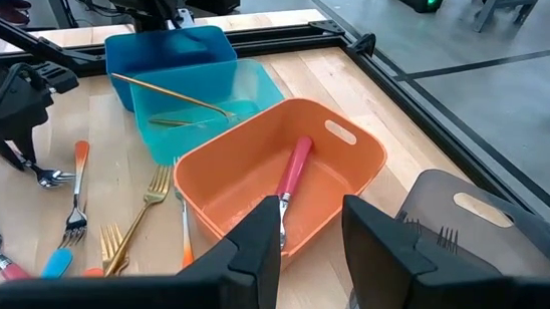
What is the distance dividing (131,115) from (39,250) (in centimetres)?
22.6

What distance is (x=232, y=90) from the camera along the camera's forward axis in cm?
52.9

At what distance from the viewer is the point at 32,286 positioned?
3.5 centimetres

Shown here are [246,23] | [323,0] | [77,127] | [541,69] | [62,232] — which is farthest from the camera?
[323,0]

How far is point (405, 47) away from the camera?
2.62 m

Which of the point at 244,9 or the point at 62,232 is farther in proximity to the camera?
the point at 244,9

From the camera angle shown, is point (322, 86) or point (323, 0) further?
point (323, 0)

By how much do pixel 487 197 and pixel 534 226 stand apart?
4.7 cm

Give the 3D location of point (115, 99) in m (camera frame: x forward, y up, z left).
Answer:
(0.515, 0.086, 0.250)

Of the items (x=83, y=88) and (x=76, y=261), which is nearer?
(x=76, y=261)

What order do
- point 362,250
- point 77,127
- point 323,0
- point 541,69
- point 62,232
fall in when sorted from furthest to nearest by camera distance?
point 323,0 → point 541,69 → point 77,127 → point 62,232 → point 362,250

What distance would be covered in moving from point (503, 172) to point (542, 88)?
1099mm

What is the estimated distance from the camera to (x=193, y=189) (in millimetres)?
339

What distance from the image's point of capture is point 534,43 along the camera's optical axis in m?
2.79

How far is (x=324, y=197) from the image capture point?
0.40 meters

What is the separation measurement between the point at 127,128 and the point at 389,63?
7.550ft

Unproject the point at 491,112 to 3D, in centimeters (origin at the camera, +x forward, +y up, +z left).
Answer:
(203.7, 26.3, -136.3)

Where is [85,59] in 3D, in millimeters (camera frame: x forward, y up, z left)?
(555, 160, 320)

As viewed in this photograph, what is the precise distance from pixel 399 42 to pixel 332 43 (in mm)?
2293

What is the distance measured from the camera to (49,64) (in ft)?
1.29

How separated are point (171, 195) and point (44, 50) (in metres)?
0.35

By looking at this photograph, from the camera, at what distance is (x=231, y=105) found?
0.52m

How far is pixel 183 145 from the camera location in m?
0.40
